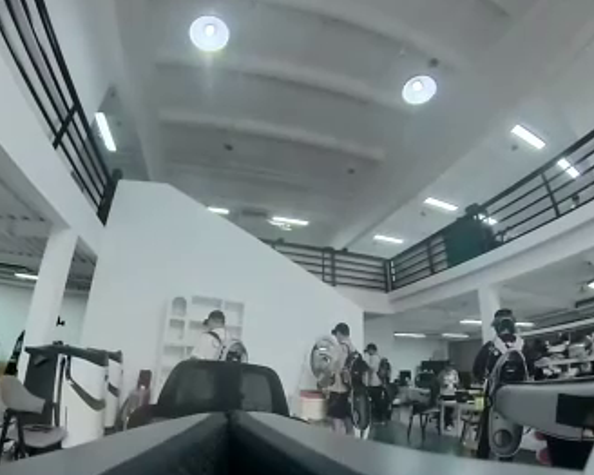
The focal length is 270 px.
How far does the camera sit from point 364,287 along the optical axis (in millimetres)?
5929

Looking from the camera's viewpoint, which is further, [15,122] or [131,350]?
[131,350]

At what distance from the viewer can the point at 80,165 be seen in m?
2.858

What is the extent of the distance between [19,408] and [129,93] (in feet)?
15.329

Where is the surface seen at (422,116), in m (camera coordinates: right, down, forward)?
(2.665, -2.486, 5.610)

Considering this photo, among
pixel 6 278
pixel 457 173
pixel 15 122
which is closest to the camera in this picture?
pixel 15 122

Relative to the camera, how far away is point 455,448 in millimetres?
3259

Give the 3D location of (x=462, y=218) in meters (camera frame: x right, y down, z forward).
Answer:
(3.037, -0.390, 4.963)

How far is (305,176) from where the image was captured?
22.543 ft

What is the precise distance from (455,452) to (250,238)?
4.311 m

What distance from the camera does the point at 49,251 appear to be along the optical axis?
2.244 metres

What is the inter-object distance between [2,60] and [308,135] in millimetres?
5536

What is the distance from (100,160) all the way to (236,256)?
2531mm

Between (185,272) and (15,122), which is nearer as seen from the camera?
(15,122)

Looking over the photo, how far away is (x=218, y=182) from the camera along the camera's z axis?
6754 millimetres

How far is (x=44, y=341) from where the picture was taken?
6.109 feet

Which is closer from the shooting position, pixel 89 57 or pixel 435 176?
pixel 89 57

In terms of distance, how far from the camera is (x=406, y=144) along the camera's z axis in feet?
20.435

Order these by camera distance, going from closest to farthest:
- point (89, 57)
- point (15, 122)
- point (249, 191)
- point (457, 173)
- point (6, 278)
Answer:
1. point (15, 122)
2. point (89, 57)
3. point (6, 278)
4. point (457, 173)
5. point (249, 191)

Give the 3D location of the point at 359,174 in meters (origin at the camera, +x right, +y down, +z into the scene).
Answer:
(1.561, -1.542, 6.978)

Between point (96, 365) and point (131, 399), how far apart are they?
96.2 cm

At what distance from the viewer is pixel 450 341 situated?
634.6cm

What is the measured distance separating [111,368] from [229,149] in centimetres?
521.1
